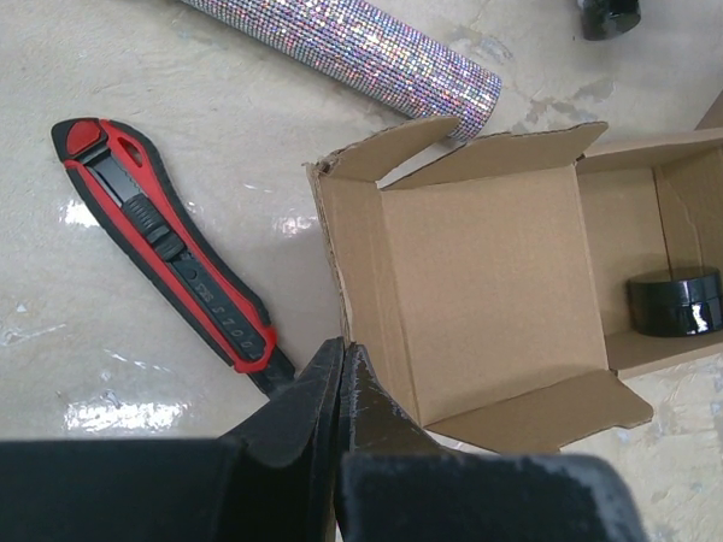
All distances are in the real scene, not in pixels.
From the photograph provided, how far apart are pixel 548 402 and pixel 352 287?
0.101 meters

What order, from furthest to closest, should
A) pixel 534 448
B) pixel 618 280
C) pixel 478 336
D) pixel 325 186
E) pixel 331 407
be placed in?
1. pixel 618 280
2. pixel 478 336
3. pixel 534 448
4. pixel 325 186
5. pixel 331 407

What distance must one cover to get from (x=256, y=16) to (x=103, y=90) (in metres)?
0.085

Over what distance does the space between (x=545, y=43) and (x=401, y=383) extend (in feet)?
0.773

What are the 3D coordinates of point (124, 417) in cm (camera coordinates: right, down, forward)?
(-11.5, 7.1, 22.9)

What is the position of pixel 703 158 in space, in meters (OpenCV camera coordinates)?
(0.196, -0.065, 0.263)

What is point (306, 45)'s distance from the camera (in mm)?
227

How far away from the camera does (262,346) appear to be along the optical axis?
9.06 inches

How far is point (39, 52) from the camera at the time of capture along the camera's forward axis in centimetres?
22.7

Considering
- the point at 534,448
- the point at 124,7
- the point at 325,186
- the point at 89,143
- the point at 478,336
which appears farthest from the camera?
the point at 124,7

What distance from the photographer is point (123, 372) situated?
0.229 m

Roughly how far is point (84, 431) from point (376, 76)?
8.78 inches

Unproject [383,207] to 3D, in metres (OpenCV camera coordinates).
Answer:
(0.009, -0.025, 0.185)

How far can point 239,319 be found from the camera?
22.8cm

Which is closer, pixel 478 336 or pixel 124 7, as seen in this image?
pixel 478 336

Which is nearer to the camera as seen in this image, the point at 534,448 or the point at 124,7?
the point at 534,448

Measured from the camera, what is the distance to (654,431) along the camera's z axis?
29.5cm

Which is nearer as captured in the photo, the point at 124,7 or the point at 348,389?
the point at 348,389

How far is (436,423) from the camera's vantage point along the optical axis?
192 mm

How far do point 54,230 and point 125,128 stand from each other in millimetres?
60

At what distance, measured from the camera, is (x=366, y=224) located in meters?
0.168

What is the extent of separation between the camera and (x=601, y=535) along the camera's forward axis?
0.097 ft

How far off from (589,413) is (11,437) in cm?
25.5
